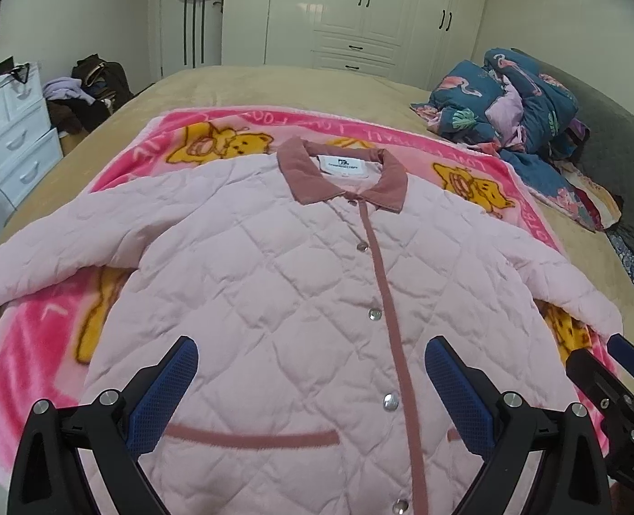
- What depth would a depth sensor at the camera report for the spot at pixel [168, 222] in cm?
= 31.9
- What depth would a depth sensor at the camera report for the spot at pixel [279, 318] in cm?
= 27.1
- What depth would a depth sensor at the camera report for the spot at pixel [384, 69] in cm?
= 218.8
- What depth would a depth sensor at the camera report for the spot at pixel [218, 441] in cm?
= 17.4
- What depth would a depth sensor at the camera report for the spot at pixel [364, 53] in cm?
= 206.6
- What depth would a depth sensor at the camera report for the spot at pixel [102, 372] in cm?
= 18.3
